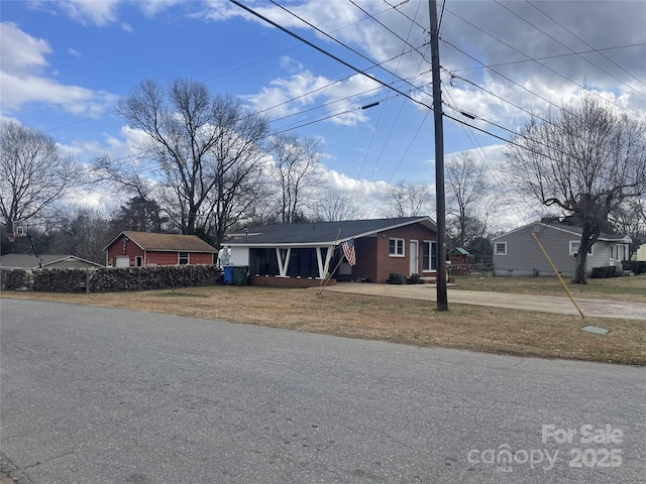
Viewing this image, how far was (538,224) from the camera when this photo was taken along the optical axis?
3869cm

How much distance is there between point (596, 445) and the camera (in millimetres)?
4121

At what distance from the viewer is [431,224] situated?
28.2m

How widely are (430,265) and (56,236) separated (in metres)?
52.4

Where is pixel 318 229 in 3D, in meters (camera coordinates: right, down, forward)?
(-0.28, -0.76, 29.38)

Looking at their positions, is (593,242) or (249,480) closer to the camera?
(249,480)

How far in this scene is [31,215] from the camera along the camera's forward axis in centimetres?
5147

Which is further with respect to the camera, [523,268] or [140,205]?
[140,205]

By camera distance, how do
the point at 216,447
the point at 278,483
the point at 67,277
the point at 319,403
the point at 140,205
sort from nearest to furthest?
1. the point at 278,483
2. the point at 216,447
3. the point at 319,403
4. the point at 67,277
5. the point at 140,205

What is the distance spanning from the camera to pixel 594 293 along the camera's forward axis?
21.3 m

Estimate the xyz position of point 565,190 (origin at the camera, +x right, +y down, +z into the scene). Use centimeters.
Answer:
(1385, -297, 2767)

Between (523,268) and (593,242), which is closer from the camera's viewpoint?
(593,242)

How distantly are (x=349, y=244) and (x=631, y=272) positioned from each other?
108 feet

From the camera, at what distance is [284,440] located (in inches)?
169

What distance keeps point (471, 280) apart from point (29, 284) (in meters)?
26.4

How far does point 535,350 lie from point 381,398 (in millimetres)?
4211

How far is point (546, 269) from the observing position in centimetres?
3859

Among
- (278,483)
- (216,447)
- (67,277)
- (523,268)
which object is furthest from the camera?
(523,268)

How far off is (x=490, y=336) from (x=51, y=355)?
8.19 meters

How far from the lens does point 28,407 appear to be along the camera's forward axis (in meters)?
5.42

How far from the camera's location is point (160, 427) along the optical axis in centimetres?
468

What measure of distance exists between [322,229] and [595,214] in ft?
49.7

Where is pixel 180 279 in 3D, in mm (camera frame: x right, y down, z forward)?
(-7864, 2084, 26703)
